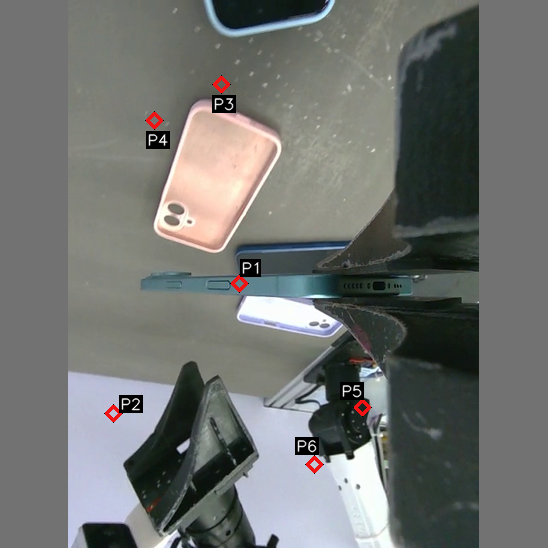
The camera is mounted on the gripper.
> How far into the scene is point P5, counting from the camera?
Roughly 534 mm.
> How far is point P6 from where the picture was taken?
It's roughly 811 mm from the lens.
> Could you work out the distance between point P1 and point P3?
Close to 179 mm.
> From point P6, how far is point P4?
Straight line: 824 mm.
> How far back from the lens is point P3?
About 238 mm.
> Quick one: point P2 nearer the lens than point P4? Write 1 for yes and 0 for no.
0
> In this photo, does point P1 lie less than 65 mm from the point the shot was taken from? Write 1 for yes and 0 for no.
0
